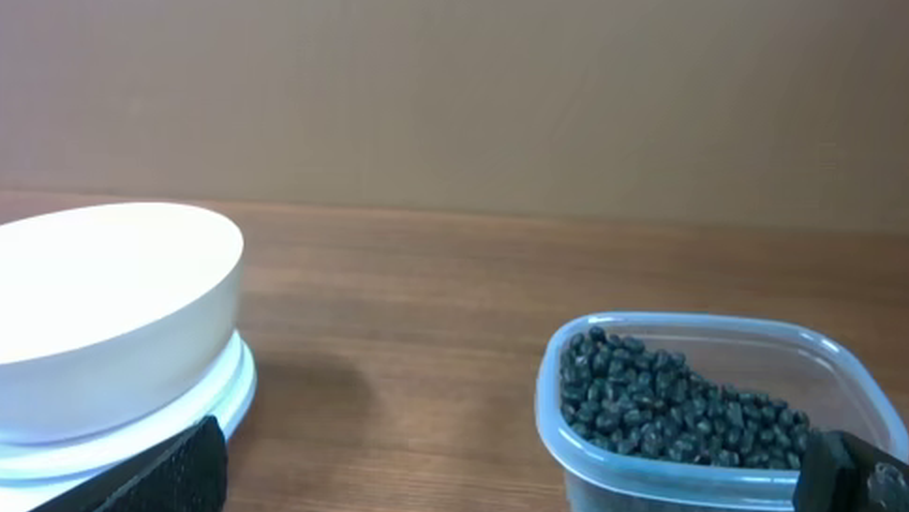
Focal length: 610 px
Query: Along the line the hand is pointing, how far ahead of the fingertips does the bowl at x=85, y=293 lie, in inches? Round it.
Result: Looking down the gripper's axis, the fingertips are behind the bowl at x=85, y=293 by 10 inches.
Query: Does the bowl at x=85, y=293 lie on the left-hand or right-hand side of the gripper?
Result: To center on the bowl at x=85, y=293, the arm must translate left.
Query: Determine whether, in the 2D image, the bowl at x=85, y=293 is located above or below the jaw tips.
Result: The bowl at x=85, y=293 appears above the jaw tips in the 2D image.
